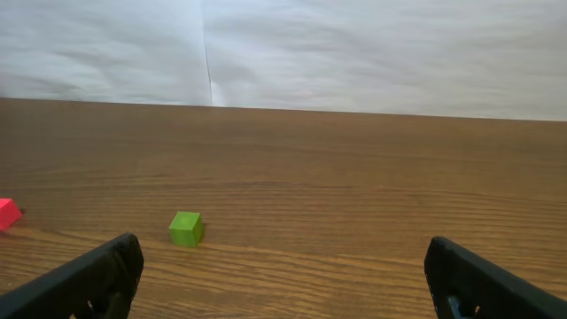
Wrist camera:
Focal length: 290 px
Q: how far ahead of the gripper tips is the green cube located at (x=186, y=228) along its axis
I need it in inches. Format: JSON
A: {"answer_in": 5.6}
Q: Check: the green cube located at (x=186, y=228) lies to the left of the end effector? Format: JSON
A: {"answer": true}
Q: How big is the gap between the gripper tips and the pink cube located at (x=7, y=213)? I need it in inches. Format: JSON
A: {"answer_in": 15.9}
